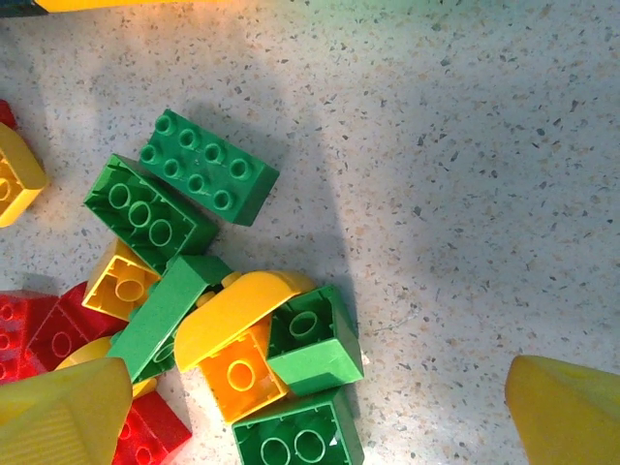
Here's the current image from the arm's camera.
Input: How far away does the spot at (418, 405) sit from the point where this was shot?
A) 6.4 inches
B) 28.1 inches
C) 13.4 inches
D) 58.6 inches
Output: A) 6.4 inches
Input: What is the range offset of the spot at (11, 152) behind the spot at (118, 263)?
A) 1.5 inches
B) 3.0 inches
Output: A) 1.5 inches
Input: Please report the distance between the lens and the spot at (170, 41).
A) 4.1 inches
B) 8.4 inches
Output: B) 8.4 inches
